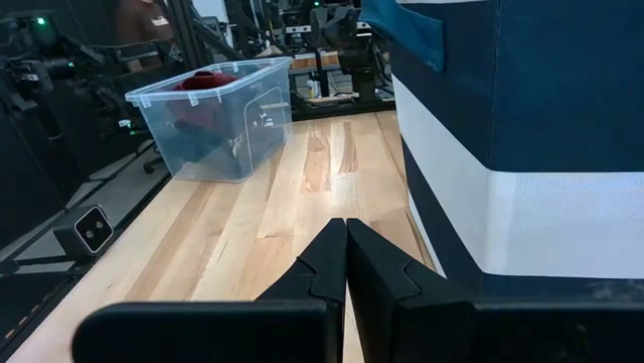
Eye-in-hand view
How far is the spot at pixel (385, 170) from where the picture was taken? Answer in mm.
Approximately 490 millimeters.

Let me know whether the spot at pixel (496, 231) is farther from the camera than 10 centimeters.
Yes.

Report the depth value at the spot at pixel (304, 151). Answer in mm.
Approximately 600 millimeters.

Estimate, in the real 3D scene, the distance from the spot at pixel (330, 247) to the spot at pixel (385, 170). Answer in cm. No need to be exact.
Approximately 42 centimeters.

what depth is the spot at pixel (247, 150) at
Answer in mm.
Approximately 521 millimeters.

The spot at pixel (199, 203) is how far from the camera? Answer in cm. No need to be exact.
Approximately 47 centimeters.

